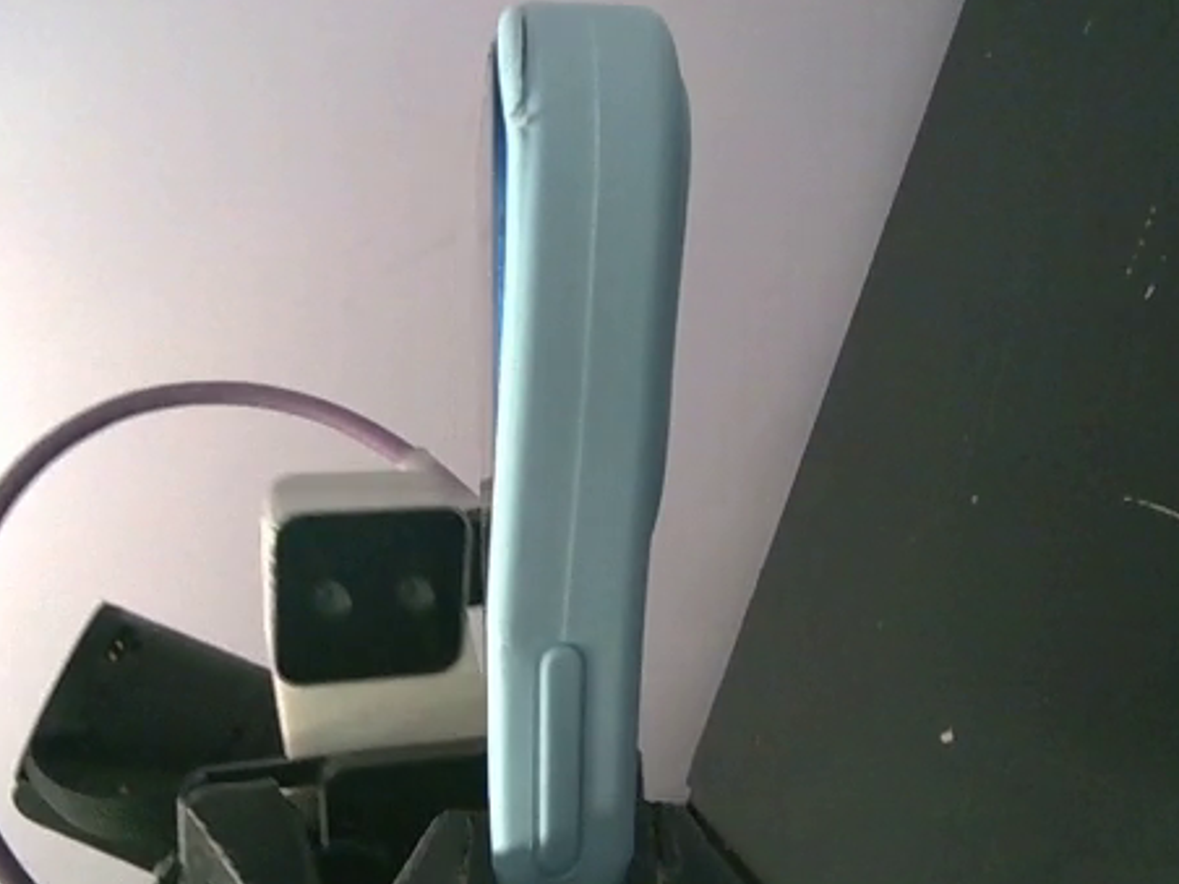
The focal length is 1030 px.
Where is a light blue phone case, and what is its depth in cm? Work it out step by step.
Pixel: (588, 89)
Edges: (491, 567), (645, 569)
Size in pixels = sqrt((645 - 491)**2 + (569 - 567)**2) = 154 px
Physical size ~ 1.1 cm
Distance from the camera = focal length * physical size / size in pixels = 1030 * 1.1 / 154 = 7.4 cm
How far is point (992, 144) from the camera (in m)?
0.577
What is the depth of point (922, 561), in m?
0.506
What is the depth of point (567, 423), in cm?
7.2
